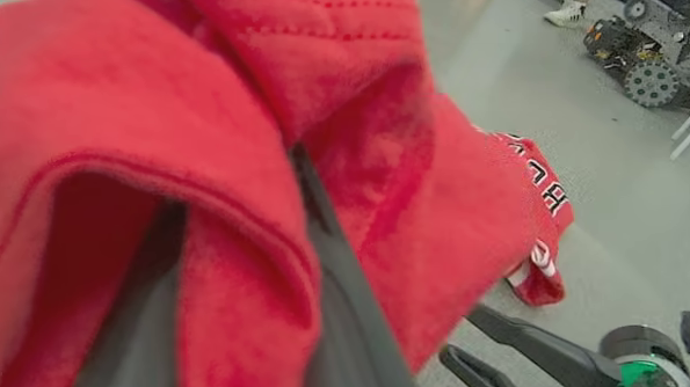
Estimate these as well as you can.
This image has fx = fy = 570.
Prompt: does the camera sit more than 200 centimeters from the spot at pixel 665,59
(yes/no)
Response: yes

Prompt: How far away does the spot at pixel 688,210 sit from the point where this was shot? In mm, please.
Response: 2171 millimeters

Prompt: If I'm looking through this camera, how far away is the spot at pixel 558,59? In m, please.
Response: 2.989 meters

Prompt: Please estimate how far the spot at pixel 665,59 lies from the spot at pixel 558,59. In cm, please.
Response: 43.7 centimeters

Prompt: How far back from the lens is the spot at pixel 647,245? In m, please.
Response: 1.897 meters

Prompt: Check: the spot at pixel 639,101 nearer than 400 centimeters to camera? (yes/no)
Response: yes

